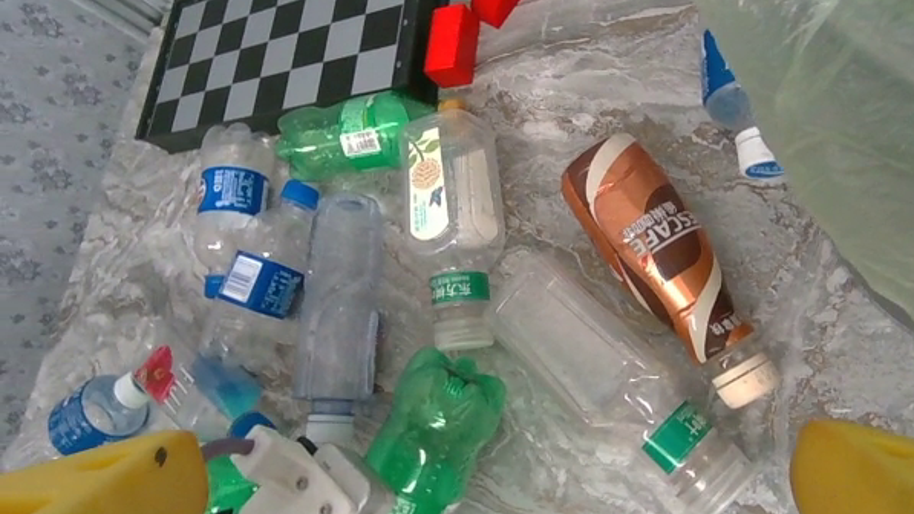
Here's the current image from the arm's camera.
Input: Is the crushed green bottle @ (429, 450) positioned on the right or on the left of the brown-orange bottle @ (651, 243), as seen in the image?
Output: left
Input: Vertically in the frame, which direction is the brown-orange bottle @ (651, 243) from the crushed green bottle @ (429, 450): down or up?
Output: up
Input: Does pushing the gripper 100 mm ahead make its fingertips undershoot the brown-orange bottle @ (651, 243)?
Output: yes
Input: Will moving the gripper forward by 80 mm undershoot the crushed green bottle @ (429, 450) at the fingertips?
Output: yes
